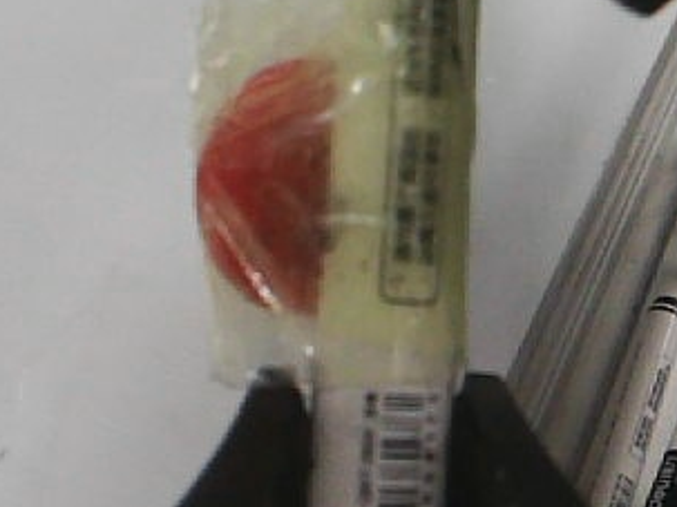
What depth would a depth sensor at the camera report for the marker seen at (x=389, y=208)? Reply in plain English.
Answer: The estimated depth of the marker seen at (x=389, y=208) from the camera is 10.2 centimetres.
What depth would a depth sensor at the camera report for the spot at (x=470, y=83)? Reply in plain English.
Answer: The estimated depth of the spot at (x=470, y=83) from the camera is 10.5 centimetres.
What depth would a depth sensor at the camera report for the spot at (x=577, y=284)? Reply in plain English.
Answer: The estimated depth of the spot at (x=577, y=284) from the camera is 23.5 centimetres.
What depth would a depth sensor at the camera report for the spot at (x=289, y=499)? Reply in plain English.
Answer: The estimated depth of the spot at (x=289, y=499) from the camera is 9.1 centimetres.
What depth would a depth sensor at the camera report for the spot at (x=669, y=458)? Reply in plain English.
Answer: The estimated depth of the spot at (x=669, y=458) from the camera is 37.9 centimetres.
What depth would a depth sensor at the camera report for the spot at (x=490, y=10)? Reply in plain English.
Answer: The estimated depth of the spot at (x=490, y=10) from the camera is 26.2 centimetres.
